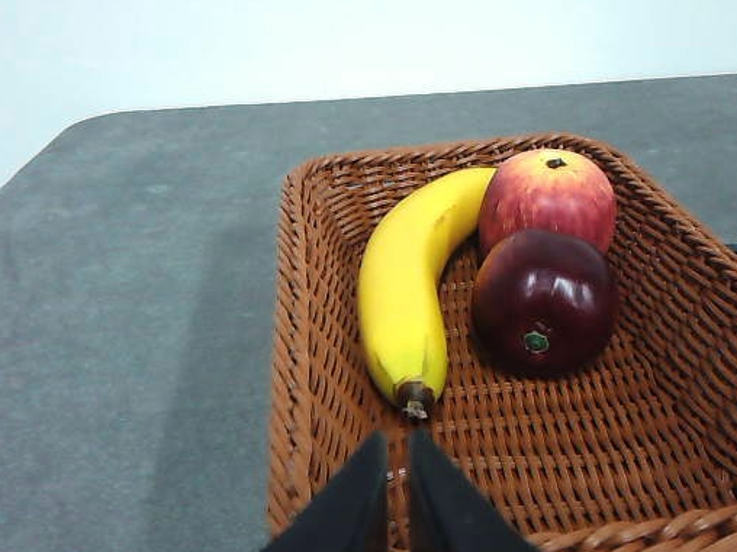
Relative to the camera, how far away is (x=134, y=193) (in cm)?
52.3

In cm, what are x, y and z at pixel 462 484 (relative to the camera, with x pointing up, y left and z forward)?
(-3.1, -1.4, 9.7)

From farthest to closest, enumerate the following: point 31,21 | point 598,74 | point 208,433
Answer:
point 598,74
point 31,21
point 208,433

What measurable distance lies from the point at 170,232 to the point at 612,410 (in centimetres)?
31.7

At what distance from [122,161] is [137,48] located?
0.155 metres

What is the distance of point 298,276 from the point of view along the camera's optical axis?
0.919ft

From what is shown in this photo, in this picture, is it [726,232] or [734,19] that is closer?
[726,232]

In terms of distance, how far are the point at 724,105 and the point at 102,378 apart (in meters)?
0.588

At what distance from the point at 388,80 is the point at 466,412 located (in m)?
0.499

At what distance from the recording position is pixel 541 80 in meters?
0.706

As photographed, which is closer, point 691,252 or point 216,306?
point 691,252

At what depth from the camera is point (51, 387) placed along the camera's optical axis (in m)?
0.326

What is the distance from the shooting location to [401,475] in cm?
24.6

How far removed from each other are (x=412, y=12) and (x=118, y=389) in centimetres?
49.5

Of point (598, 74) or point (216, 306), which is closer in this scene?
point (216, 306)

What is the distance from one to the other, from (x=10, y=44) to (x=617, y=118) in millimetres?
586

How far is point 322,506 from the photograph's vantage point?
0.092m

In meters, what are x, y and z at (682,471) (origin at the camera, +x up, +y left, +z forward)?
(-0.074, -0.119, 0.243)

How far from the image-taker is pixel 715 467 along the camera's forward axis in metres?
0.242

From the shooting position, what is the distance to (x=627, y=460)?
249mm

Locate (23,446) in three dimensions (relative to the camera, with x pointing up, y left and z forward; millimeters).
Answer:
(-74, 149, 292)

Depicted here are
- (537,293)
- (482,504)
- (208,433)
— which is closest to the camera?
(482,504)

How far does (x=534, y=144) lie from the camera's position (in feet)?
1.301
